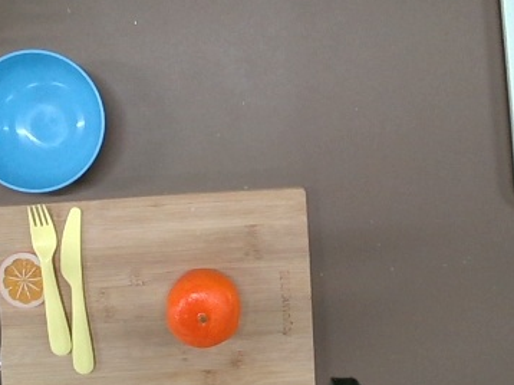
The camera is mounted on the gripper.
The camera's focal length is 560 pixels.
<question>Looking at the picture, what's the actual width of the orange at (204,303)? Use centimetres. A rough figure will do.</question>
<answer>7 centimetres</answer>
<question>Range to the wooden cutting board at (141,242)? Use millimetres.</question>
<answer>571 millimetres</answer>
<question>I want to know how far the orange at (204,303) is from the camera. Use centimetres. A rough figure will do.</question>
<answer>52 centimetres</answer>
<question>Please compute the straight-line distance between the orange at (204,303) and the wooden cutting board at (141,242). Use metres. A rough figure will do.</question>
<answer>0.10 metres</answer>
